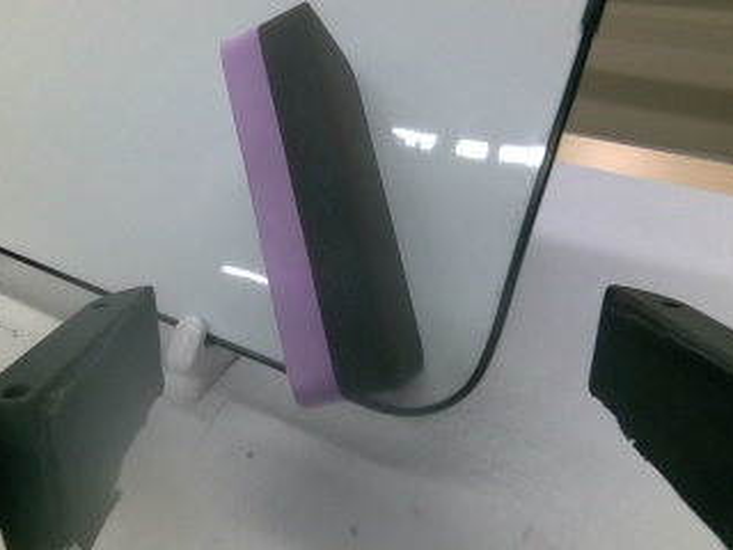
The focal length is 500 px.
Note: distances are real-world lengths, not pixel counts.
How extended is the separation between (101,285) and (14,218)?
63 millimetres

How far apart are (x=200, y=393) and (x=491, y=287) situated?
0.399ft

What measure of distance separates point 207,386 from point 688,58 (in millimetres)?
1480

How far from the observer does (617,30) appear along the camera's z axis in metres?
1.265

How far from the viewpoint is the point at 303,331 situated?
0.396 ft

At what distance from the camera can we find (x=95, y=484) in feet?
0.228

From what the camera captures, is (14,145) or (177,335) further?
(14,145)

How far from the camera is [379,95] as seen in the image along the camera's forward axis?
0.577 feet

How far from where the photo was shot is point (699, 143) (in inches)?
54.40

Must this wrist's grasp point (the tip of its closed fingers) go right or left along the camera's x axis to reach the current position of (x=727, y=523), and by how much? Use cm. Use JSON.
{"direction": "right", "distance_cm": 4.9}

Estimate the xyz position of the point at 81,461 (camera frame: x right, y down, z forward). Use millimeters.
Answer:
(-39, 26, 66)

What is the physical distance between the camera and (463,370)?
163 millimetres

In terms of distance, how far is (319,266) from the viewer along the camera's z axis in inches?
4.72

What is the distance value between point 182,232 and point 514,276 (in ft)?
0.414

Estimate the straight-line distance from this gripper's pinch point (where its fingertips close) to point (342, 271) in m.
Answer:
0.012

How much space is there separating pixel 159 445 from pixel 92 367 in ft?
0.424

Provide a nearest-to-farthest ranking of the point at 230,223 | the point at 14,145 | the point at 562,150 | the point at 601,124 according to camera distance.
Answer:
the point at 230,223
the point at 14,145
the point at 562,150
the point at 601,124

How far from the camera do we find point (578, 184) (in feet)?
1.110

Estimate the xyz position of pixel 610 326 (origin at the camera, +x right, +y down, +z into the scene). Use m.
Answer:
(0.045, 0.010, 0.096)

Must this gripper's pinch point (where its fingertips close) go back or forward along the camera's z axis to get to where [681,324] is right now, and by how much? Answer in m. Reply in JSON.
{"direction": "back", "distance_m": 0.030}

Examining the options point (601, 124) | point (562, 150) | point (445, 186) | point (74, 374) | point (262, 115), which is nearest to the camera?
point (74, 374)

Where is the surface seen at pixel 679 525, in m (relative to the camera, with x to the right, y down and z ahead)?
(0.103, 0.083, 0.172)

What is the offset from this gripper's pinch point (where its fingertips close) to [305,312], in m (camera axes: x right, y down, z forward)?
(-0.016, 0.003, 0.008)

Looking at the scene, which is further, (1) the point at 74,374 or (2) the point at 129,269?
(2) the point at 129,269

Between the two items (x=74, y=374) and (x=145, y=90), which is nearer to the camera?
(x=74, y=374)

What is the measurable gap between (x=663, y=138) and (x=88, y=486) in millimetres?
1619

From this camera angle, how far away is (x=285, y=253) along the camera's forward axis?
122 mm
